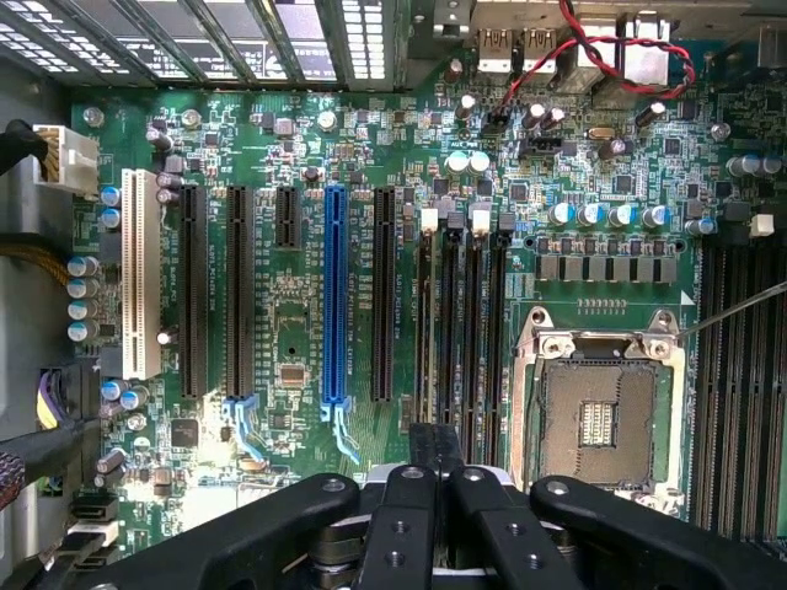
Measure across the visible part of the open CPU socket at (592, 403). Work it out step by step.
True size ≈ 7.6 cm
Edge pixels: (512, 400), (682, 407)
Size in pixels = √((682 − 512)² + (407 − 400)²) = 170 px
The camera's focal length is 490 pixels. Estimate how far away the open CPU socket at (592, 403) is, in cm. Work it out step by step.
Distance from the camera = focal length × true size / size in pixels = 490 × 7.6 / 170 = 21.9 cm
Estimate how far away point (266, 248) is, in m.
0.208
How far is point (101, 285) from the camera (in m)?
0.206
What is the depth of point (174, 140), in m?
0.205
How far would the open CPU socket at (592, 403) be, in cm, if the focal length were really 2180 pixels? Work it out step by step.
Distance from the camera = focal length × true size / size in pixels = 2180 × 7.6 / 170 = 97.5 cm
